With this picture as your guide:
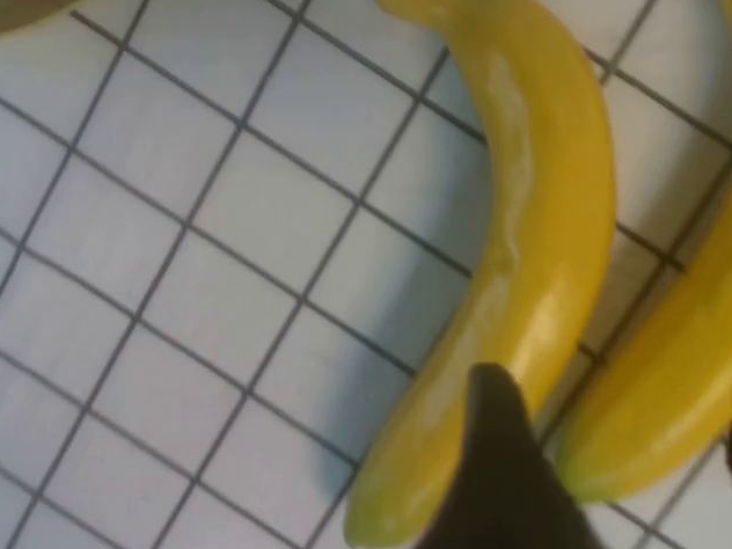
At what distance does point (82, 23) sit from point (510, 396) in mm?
238

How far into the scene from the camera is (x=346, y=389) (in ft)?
0.898

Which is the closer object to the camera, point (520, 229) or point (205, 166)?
point (520, 229)

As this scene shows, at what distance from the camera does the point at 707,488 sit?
0.866ft

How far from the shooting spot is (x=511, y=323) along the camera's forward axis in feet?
0.710

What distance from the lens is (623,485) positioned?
22.7 centimetres

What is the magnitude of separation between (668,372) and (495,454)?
15.7 cm

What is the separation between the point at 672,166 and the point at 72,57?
0.741ft

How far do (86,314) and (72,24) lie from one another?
11.1cm

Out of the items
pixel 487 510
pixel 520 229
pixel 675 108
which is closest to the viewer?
pixel 487 510

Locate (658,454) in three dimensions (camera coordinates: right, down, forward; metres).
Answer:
(0.091, 0.056, 0.221)

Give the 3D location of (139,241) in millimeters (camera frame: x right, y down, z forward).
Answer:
(-89, -13, 276)

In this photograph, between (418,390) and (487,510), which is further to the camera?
(418,390)

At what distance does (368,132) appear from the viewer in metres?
0.264

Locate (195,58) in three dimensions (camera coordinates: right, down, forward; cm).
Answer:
(-6.4, -8.1, 26.8)

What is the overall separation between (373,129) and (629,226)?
100 mm

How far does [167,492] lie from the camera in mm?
288

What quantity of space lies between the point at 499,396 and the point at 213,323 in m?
0.193

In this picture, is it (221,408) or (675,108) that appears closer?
(675,108)

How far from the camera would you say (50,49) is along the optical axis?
0.889 ft

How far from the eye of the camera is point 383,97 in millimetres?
263

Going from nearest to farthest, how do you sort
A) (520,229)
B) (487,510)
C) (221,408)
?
(487,510) < (520,229) < (221,408)

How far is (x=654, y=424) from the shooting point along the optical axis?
22.0cm
